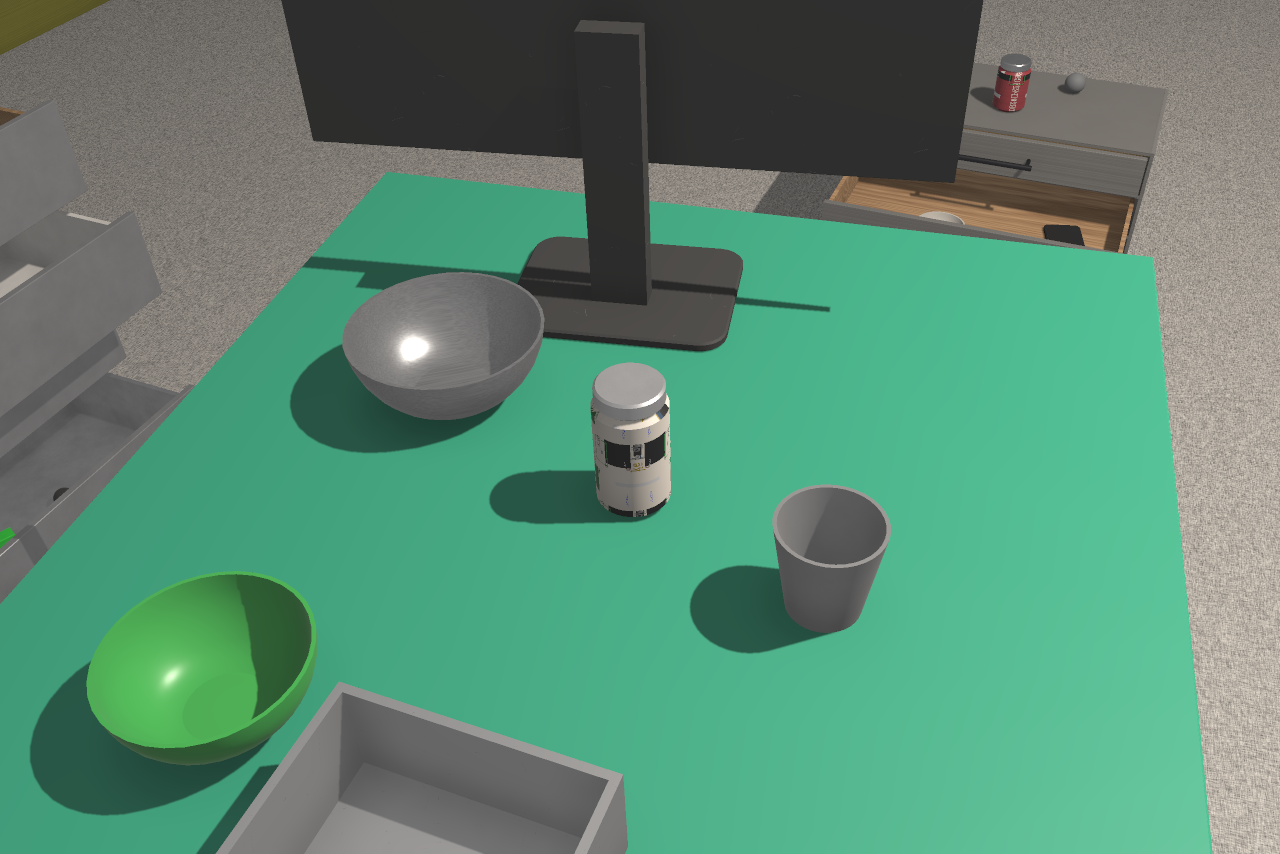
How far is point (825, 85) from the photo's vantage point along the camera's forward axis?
3.280 feet

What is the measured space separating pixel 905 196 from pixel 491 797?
1930 millimetres

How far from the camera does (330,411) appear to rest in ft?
3.46

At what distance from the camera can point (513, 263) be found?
123.3 centimetres

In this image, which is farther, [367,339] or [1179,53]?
[1179,53]

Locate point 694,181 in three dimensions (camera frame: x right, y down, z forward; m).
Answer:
(0.141, -0.634, 3.048)

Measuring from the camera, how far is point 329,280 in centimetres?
121.9

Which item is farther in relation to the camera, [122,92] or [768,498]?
[122,92]

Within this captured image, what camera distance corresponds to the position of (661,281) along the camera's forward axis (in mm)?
1181

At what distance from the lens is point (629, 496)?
3.013 feet

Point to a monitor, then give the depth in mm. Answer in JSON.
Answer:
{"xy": [641, 111], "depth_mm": 1020}

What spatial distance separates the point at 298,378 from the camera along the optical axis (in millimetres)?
1093

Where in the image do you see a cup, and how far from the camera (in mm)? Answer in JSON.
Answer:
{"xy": [833, 540], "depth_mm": 866}

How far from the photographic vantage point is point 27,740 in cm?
79.5

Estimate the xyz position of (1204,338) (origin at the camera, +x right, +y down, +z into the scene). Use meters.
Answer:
(1.181, -0.185, 2.471)

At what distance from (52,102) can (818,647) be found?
138.1 centimetres

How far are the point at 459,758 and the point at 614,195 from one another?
553 millimetres

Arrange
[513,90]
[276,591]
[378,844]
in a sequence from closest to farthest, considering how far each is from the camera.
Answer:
[378,844] < [276,591] < [513,90]

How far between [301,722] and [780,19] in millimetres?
659
